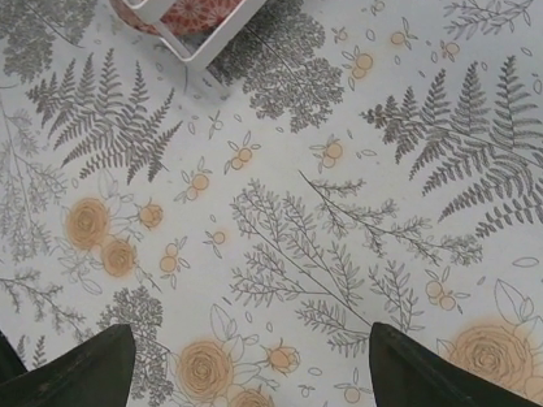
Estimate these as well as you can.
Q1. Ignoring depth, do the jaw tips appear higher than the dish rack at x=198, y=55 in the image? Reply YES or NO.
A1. NO.

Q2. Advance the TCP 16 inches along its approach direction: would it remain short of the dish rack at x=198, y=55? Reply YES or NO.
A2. NO

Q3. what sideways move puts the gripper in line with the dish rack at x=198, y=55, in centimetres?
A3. My estimate is 3.3 centimetres left.

